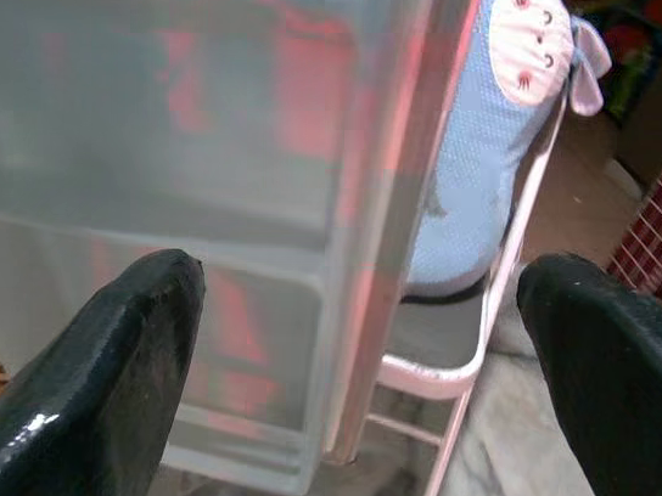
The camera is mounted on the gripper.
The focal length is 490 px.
- the blue cushion at (483, 137) depth estimate: 63.6cm
- the point at (122, 289) depth estimate: 7.6cm
- the point at (370, 373) depth estimate: 44.9cm
- the point at (110, 236) depth estimate: 38.0cm
- the point at (584, 31) depth estimate: 63.8cm
- the point at (267, 409) depth estimate: 51.0cm
